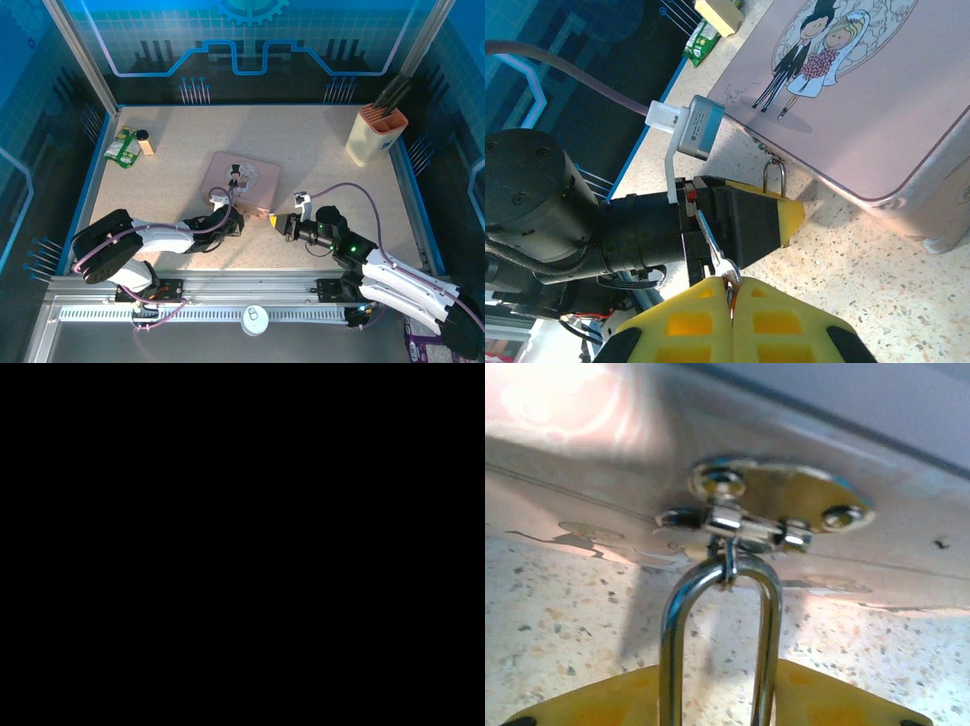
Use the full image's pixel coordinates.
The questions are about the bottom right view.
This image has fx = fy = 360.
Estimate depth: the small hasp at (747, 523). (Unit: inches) 2.3 inches
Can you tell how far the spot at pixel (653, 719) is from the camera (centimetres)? 6.6 centimetres
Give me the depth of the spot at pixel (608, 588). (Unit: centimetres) 10.4 centimetres
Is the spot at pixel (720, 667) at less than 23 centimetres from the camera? Yes
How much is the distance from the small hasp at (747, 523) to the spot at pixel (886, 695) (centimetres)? 11.5 centimetres
